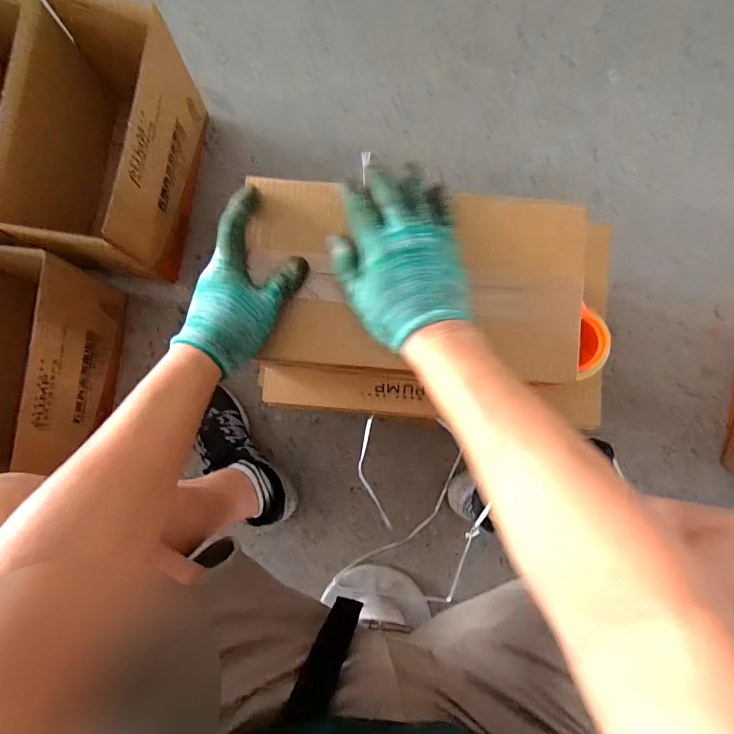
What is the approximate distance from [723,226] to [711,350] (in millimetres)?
231

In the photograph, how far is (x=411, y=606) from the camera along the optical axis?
2.322 feet

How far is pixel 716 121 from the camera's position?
830 mm

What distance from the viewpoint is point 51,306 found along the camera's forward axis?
56.0 cm

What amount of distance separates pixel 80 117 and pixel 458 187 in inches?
26.22

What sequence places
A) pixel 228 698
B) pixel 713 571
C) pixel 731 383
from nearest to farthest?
1. pixel 228 698
2. pixel 713 571
3. pixel 731 383

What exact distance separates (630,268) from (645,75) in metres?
0.37

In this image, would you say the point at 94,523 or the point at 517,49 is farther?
the point at 517,49

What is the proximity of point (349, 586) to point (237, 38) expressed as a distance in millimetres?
1053

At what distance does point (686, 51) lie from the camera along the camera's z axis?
85.0 cm

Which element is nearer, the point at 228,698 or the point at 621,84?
the point at 228,698

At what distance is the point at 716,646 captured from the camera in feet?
0.70

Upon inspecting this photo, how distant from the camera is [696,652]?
21.2cm

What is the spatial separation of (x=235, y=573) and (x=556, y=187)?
0.83 metres

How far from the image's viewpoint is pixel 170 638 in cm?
30.8

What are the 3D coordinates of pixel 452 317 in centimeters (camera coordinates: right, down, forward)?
(7.0, -4.1, 35.2)

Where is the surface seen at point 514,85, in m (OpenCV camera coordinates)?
(0.272, -0.527, 0.815)

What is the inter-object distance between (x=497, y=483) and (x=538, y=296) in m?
0.20

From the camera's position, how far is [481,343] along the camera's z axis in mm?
344

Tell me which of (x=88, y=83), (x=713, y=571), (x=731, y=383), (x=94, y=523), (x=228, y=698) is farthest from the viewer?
(x=731, y=383)

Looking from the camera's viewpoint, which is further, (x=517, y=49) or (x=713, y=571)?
(x=517, y=49)

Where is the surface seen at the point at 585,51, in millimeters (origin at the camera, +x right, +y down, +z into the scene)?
(411, -597, 835)

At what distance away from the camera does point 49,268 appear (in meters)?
0.56
